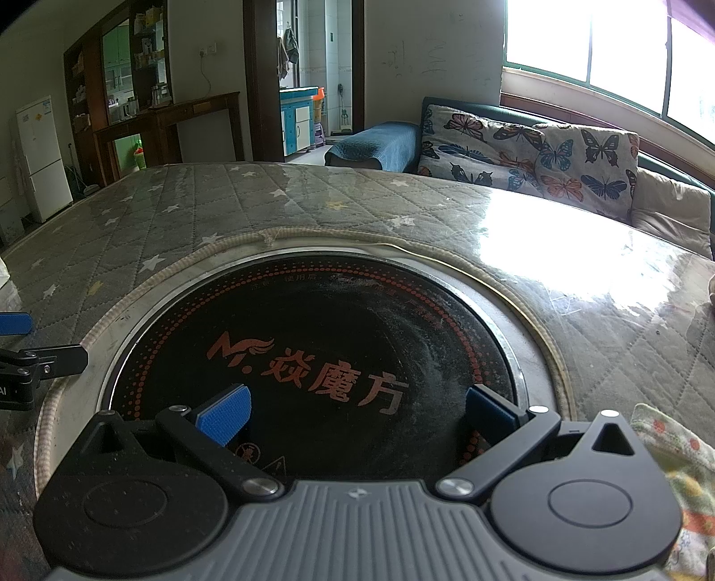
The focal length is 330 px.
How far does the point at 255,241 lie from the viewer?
281 millimetres

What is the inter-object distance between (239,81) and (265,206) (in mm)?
2261

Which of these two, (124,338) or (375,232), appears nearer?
(124,338)

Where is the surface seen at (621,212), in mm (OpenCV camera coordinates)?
(1305, -478, 1212)

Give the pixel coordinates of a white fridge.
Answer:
(42,156)

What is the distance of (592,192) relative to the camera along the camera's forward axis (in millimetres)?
1233

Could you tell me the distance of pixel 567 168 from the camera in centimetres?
124.9

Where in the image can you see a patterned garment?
(683, 482)

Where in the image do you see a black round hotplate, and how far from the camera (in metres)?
(321, 357), 0.179 metres

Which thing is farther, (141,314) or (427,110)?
(427,110)

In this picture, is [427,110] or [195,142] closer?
[427,110]

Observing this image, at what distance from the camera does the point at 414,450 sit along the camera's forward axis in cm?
13.7

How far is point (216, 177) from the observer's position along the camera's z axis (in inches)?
17.30

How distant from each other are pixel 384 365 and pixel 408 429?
0.134ft

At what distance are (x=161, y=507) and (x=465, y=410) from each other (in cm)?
13.7

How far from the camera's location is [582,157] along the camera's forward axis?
1203 millimetres

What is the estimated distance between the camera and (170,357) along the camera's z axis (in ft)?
0.576

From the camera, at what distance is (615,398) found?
14.3 centimetres

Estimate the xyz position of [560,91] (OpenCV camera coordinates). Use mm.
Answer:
(1424, -1529, 1634)

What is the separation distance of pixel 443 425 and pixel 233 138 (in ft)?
8.319
